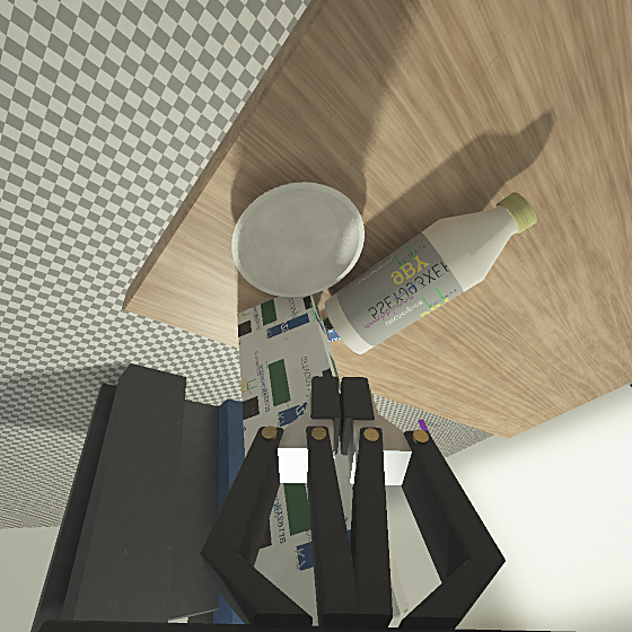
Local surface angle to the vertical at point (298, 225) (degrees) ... 90 degrees
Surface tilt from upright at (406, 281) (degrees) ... 36 degrees
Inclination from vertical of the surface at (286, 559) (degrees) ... 0 degrees
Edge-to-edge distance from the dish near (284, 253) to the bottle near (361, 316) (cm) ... 1.3 centimeters
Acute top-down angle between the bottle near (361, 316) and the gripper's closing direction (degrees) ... 39 degrees
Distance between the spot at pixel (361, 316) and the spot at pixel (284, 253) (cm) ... 8.5 centimeters
